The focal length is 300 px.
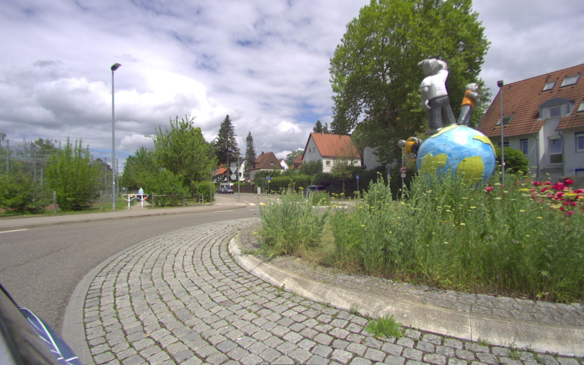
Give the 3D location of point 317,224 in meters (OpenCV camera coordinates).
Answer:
(0.55, 0.78, 5.63)

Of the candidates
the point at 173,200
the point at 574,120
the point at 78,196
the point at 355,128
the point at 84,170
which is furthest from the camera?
the point at 355,128

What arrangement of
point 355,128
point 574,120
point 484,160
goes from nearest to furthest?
point 484,160, point 574,120, point 355,128

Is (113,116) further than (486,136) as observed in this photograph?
Yes

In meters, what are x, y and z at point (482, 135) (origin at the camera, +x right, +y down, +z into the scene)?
(4.73, -1.08, 7.37)

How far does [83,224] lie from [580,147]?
32.5 meters

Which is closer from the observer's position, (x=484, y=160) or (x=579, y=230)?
(x=579, y=230)

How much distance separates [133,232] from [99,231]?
128 centimetres

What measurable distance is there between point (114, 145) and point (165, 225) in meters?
8.21

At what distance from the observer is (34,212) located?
14.8m

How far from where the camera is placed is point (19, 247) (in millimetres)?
7797

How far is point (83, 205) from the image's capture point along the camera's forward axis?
16.9 meters

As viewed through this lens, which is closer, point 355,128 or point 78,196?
point 78,196

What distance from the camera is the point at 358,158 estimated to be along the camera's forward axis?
201 ft

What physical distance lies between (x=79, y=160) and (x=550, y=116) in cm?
3432

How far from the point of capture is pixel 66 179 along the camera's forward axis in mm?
15950

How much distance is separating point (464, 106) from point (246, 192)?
67.9 metres

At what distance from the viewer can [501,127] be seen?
19.6 meters

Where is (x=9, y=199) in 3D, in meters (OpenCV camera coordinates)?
(-12.76, 0.83, 13.92)

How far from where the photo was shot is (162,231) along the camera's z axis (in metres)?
10.6

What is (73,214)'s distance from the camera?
15591 mm

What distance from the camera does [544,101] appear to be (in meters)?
26.7

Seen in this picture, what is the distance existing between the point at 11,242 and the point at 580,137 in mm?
33374
